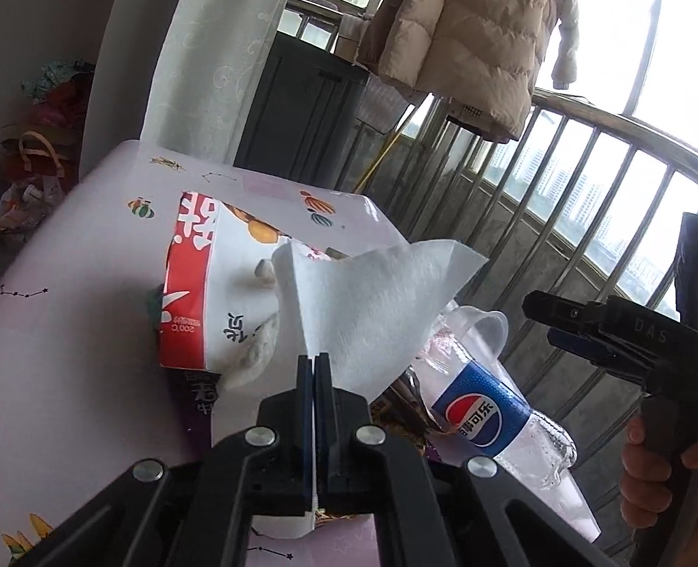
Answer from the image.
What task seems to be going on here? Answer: Someone seems to be using a hand-held gripper to pick up rubbish from a table.
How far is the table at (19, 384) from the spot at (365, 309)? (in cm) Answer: Best guess: 22.5 centimeters.
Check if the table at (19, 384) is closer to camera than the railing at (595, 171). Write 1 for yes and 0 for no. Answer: 1
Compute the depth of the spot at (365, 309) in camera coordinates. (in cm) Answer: The camera is 16.4 centimeters from the spot at (365, 309).
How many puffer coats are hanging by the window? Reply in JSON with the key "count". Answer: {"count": 1}
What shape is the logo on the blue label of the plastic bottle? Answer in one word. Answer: Round
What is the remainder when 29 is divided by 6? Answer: The remainder is 5
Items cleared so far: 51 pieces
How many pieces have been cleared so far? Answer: 51 pieces
